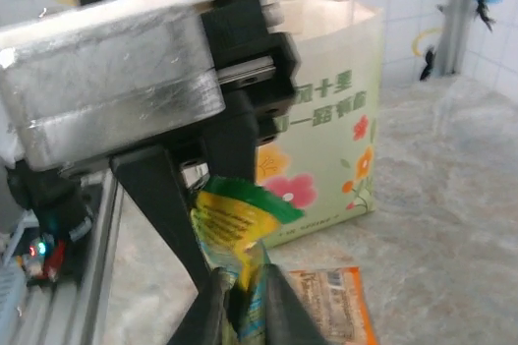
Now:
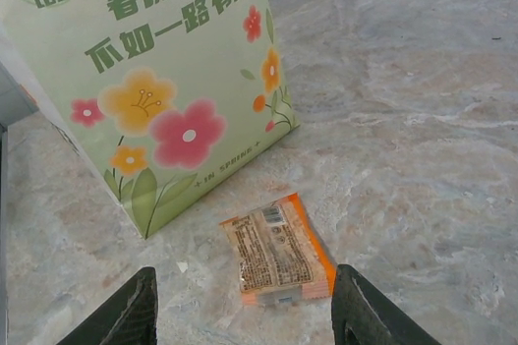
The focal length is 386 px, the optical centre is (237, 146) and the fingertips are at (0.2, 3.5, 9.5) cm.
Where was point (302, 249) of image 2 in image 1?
[352, 314]
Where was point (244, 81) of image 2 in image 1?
[341, 167]
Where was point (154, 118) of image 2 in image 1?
[268, 178]
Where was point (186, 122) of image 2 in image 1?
[289, 186]
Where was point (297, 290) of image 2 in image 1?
out of view
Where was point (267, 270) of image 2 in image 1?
[321, 320]
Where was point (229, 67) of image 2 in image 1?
[333, 155]
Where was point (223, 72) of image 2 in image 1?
[328, 158]
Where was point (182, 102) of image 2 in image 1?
[291, 172]
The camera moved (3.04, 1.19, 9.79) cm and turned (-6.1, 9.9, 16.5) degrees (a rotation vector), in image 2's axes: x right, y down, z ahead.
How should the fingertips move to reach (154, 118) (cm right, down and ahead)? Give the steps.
Same point in image 1: (268, 178)
Lens distortion: small
Corrected for the turn = (268, 178) rotated by (6.1, -9.9, -16.5) degrees = (204, 137)
Parallax in x = 204 - 154 = 50 px
Pixels from centre = 204 - 237 = -33 px
Depth = (focal length × move right - pixels from centre × move ahead) / parallax = (386 × 3.04 - (-33) × 9.79) / 50 = (1173.44 - (-323.07)) / 50 = 1496.51 / 50 = 29.9 cm
Right of the camera = (x - centre x) × depth / focal length = (154 - 237) × 29.9 / 386 = -6.4 cm
Down from the camera = (y - centre y) × depth / focal length = (118 - 146) × 29.9 / 386 = -2.2 cm
From the fingertips = (right, down, depth) - fingertips = (-6.4, -2.2, 29.9) - (0.2, 3.5, 9.5) = (-6.6, -5.7, 20.4) cm
Would the fingertips close on that exact spot? no
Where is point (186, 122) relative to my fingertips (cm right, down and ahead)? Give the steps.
Same point in image 1: (289, 186)
Lens distortion: small
Corrected for the turn = (289, 186) rotated by (6.1, -9.9, -16.5) degrees = (226, 138)
Parallax in x = 226 - 186 = 40 px
Pixels from centre = 226 - 237 = -11 px
Depth = (focal length × move right - pixels from centre × move ahead) / parallax = (386 × 3.04 - (-11) × 9.79) / 40 = (1173.44 - (-107.69)) / 40 = 1281.13 / 40 = 32.0 cm
Right of the camera = (x - centre x) × depth / focal length = (186 - 237) × 32.0 / 386 = -4.2 cm
Down from the camera = (y - centre y) × depth / focal length = (122 - 146) × 32.0 / 386 = -2.0 cm
From the fingertips = (right, down, depth) - fingertips = (-4.2, -2.0, 32.0) - (0.2, 3.5, 9.5) = (-4.4, -5.5, 22.5) cm
Would the fingertips close on that exact spot? no
